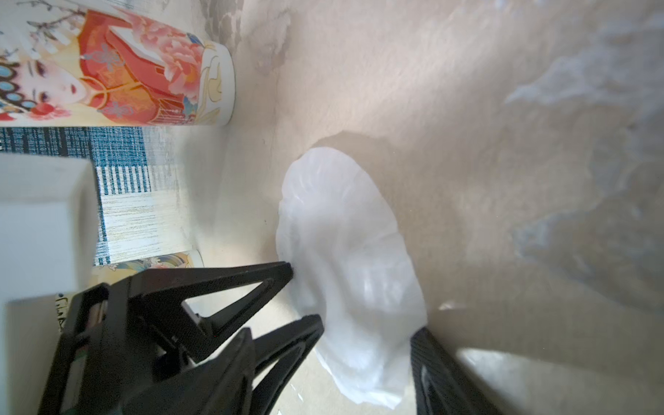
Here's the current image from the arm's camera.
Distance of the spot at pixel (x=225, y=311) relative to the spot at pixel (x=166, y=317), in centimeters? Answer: Around 3.5cm.
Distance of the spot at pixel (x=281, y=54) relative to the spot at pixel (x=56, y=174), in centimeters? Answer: Around 11.9cm.
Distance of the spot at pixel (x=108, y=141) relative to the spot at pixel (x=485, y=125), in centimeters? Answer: Around 88.3cm.
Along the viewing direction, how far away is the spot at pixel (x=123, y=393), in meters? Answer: Its depth is about 0.087m.
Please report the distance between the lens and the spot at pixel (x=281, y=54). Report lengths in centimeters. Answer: Roughly 14.8cm from the viewpoint.
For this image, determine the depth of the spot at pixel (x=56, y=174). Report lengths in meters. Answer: Its depth is about 0.069m.
